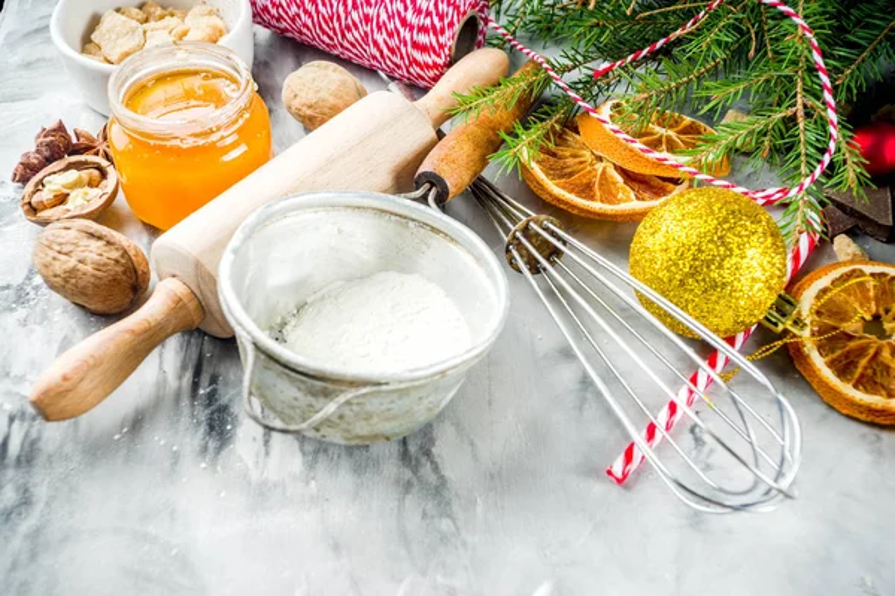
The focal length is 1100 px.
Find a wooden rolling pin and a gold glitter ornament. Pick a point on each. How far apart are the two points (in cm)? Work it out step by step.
Wooden rolling pin: at (206, 231), depth ≈ 39.3 cm
Gold glitter ornament: at (710, 260), depth ≈ 39.2 cm
Gap across the image ≈ 18.1 cm
Depth gap = 39.3 - 39.2 = 0.1 cm
Distance = √(gap across the image² + depth gap²) = √(18.1² + 0.1²) = 18.1 cm
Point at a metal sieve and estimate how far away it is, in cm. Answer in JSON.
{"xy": [345, 255], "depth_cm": 40.6}
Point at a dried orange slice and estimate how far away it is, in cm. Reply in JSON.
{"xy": [594, 182], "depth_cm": 46.1}
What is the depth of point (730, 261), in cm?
39.1
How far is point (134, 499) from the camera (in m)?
0.38
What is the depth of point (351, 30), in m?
0.52
